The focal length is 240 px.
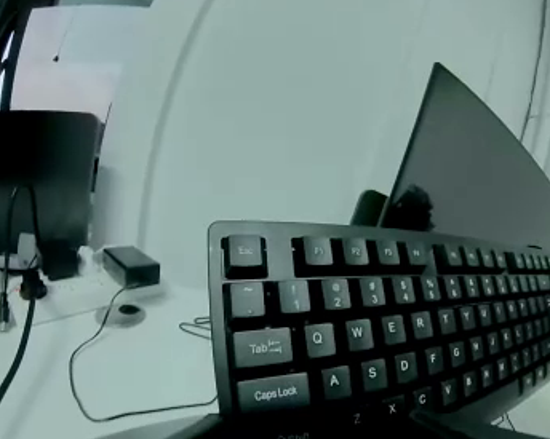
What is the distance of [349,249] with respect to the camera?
109 millimetres

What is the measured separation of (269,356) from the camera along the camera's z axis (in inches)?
3.37

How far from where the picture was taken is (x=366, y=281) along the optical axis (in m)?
0.10

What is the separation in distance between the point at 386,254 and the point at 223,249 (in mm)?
77

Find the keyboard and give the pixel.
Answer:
[406,337]

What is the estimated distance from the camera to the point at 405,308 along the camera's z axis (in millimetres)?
99

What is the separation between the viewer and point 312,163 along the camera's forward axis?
520 millimetres

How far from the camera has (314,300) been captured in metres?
0.10

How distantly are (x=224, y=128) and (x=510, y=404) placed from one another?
55.0 centimetres

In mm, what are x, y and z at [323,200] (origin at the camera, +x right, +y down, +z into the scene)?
(105, -44, 533)

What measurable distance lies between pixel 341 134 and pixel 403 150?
0.542 feet

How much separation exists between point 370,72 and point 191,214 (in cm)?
49.2

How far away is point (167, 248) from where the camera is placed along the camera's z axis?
0.49 meters

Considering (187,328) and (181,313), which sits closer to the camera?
(187,328)

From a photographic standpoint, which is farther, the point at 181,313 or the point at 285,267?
the point at 181,313

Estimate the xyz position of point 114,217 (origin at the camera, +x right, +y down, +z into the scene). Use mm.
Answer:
(-305, -17, 443)

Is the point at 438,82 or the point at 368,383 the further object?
the point at 438,82

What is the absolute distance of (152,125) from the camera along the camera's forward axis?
0.44 metres
